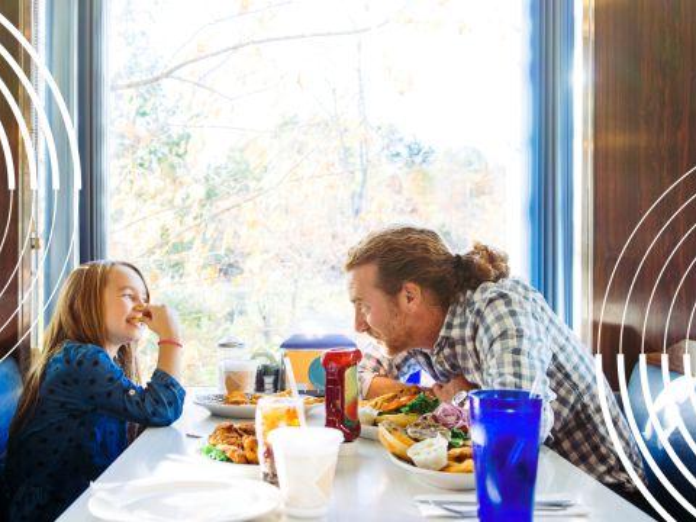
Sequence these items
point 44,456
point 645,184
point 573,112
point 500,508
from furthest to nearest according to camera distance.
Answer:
1. point 573,112
2. point 645,184
3. point 44,456
4. point 500,508

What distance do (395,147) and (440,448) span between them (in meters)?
2.37

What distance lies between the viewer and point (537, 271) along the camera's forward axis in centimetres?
365

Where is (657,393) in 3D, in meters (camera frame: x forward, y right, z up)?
(2.49, 0.85, -0.36)

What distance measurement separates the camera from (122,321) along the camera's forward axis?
8.27 feet

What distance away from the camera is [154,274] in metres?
3.75

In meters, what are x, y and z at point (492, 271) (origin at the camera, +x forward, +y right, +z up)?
(2.26, 0.36, -0.03)

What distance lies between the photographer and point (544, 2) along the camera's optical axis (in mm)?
3625

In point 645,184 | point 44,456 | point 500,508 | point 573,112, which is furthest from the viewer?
point 573,112

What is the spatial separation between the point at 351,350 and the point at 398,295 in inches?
15.8

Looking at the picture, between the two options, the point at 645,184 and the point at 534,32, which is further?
the point at 534,32

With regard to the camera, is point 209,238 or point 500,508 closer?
point 500,508

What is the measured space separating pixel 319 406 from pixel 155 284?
1.45m

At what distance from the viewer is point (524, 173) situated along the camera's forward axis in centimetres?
368

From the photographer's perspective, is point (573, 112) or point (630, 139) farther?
point (573, 112)

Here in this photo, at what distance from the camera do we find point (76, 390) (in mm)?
2258

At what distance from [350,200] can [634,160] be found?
1.22 m

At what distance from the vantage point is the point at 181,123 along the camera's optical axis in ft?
12.4

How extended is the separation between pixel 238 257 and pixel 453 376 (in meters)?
1.60

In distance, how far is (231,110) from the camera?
3796 mm

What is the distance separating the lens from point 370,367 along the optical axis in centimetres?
266

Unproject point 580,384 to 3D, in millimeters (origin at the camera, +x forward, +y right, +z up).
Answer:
(2166, 556, -296)

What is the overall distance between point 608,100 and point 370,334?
1302 millimetres
